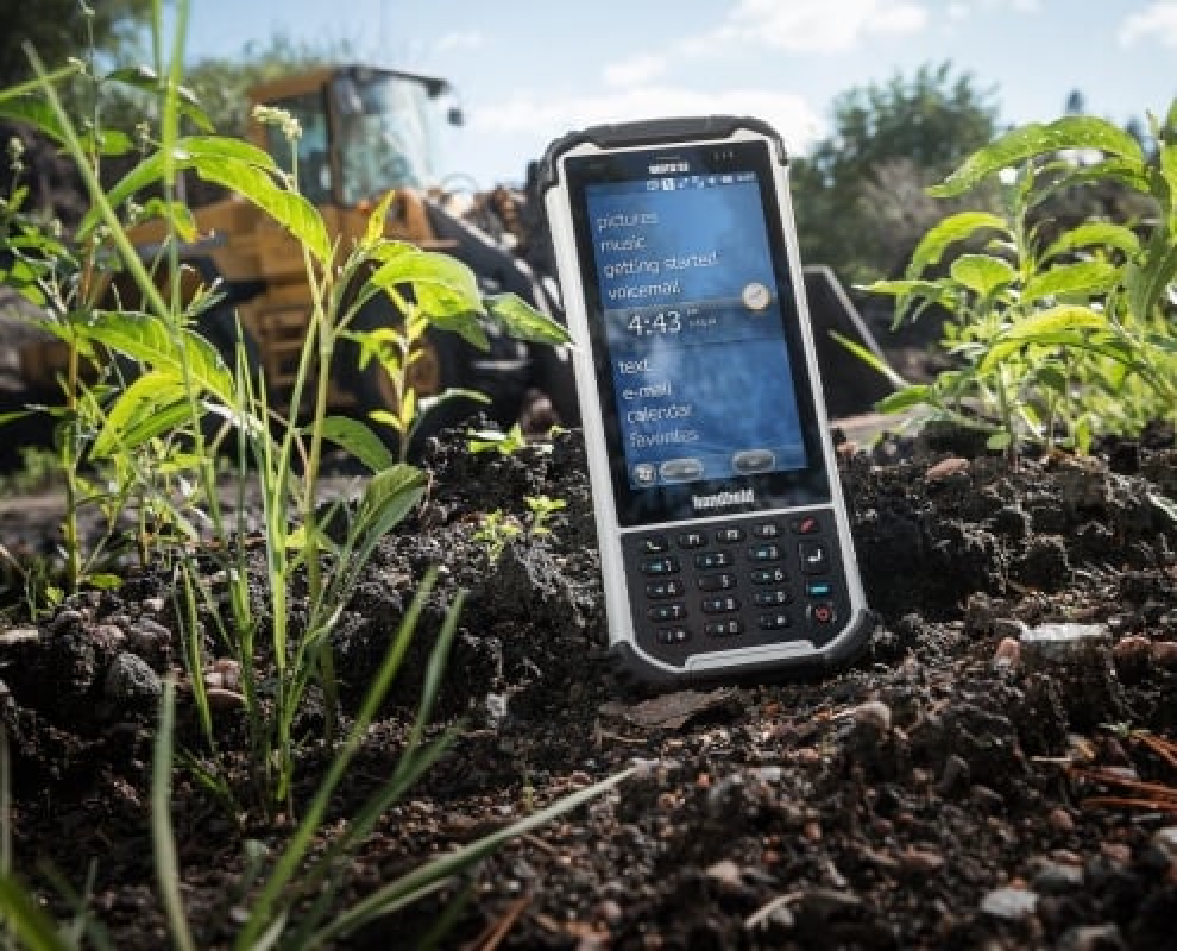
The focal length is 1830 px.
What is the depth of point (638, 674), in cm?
56.5
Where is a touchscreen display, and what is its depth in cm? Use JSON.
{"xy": [693, 329], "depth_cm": 60.4}
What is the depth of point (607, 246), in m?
0.605
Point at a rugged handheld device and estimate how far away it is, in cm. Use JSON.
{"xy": [700, 402], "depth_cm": 60.5}
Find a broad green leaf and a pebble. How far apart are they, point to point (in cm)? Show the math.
Broad green leaf: at (236, 179), depth: about 50.1 cm
Pebble: at (1064, 643), depth: about 49.0 cm
Difference across the image: about 25.7 cm
Depth difference = 50.1 - 49.0 = 1.1 cm
Straight-line distance = sqrt(difference across the image^2 + depth difference^2) = sqrt(25.7^2 + 1.1^2) = 25.7 cm
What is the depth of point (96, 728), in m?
0.542
